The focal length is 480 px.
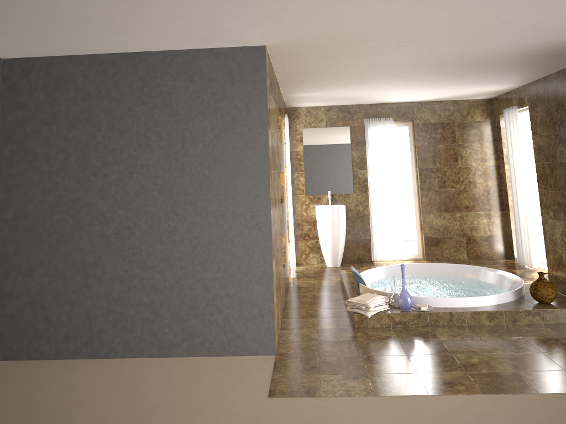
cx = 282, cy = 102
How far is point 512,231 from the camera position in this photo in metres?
7.21

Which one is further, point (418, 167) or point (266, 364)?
point (418, 167)

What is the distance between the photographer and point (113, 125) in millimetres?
4075

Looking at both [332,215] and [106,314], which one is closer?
[106,314]

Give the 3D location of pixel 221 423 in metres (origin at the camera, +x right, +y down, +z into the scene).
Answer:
(-0.35, 1.83, 2.73)

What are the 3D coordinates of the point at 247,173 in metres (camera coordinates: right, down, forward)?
(-0.30, 0.59, 3.95)

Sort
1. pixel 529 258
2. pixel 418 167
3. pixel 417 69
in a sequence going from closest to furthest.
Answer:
1. pixel 417 69
2. pixel 529 258
3. pixel 418 167

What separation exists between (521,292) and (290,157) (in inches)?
154

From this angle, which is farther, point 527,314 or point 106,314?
point 527,314

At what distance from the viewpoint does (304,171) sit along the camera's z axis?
771cm

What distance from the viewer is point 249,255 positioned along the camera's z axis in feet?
12.6

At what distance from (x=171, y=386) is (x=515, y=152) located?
18.4 feet

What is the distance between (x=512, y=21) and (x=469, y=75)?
2.14 metres

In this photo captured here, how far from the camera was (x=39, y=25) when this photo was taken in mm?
3387

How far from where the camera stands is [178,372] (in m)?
3.46

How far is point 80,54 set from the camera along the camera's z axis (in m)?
4.19

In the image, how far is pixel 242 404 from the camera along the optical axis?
294 centimetres

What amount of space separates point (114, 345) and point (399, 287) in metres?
3.10

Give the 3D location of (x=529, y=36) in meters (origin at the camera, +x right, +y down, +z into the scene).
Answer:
(2.14, -0.57, 4.15)

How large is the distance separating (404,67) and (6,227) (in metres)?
4.08

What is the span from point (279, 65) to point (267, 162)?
1270 mm

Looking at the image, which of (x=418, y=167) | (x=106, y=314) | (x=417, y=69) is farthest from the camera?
(x=418, y=167)

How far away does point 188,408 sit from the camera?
2.92m
